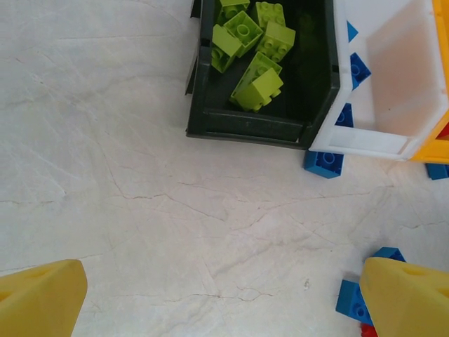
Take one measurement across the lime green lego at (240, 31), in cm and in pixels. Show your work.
Actual size ~ 3.4 cm
Endpoints: (231, 19), (252, 46)
Apparent size = sqrt((252 - 231)**2 + (46 - 19)**2) = 34 px
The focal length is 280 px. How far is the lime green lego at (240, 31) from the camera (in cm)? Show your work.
Distance from the camera = focal length * actual size / apparent size = 280 * 3.4 / 34 = 28.0 cm
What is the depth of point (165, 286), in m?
0.23
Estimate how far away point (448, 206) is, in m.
0.34
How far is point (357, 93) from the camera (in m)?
0.33
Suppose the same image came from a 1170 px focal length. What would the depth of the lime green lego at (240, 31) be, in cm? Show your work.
Distance from the camera = focal length * actual size / apparent size = 1170 * 3.4 / 34 = 117.0 cm
